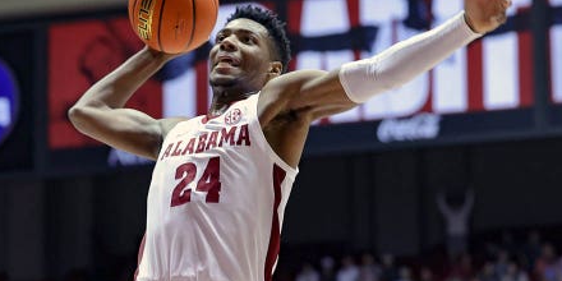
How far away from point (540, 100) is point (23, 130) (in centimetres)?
526

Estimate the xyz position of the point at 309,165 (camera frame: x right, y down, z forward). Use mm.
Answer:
(460, 399, 22367)

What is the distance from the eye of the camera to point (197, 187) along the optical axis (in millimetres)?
4225

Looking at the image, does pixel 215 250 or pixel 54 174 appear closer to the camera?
pixel 215 250

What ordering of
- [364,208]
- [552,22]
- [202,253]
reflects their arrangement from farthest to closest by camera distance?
[364,208]
[552,22]
[202,253]

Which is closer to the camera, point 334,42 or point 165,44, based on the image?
point 165,44

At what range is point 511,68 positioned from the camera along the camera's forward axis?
13.2m

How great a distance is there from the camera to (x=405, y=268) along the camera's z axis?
1701cm

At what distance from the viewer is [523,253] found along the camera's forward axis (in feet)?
56.9

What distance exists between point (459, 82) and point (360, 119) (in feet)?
3.25

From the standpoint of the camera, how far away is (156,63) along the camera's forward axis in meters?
4.80

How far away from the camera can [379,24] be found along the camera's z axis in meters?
13.6

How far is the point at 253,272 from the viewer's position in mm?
4218

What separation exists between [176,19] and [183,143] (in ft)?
1.55

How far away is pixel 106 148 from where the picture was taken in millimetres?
14187

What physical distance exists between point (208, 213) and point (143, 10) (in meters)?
0.83

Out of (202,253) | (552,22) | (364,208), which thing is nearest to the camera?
(202,253)

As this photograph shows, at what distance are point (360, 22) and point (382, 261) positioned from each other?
17.2 ft

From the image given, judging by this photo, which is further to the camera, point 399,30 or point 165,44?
point 399,30

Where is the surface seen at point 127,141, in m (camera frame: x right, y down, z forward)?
(-0.52, 0.00, 4.71)

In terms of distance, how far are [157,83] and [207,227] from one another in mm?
10082

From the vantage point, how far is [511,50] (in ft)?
43.5

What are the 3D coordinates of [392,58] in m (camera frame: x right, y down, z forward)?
(0.31, -0.23, 3.93)
